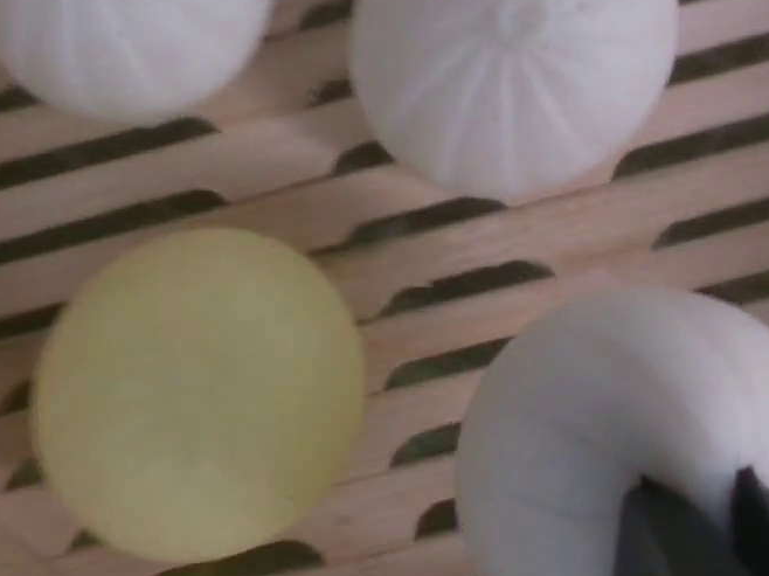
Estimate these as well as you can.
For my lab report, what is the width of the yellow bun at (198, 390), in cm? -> Around 5.8 centimetres across.
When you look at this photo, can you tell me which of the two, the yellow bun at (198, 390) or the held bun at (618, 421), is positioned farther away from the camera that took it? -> The yellow bun is farther.
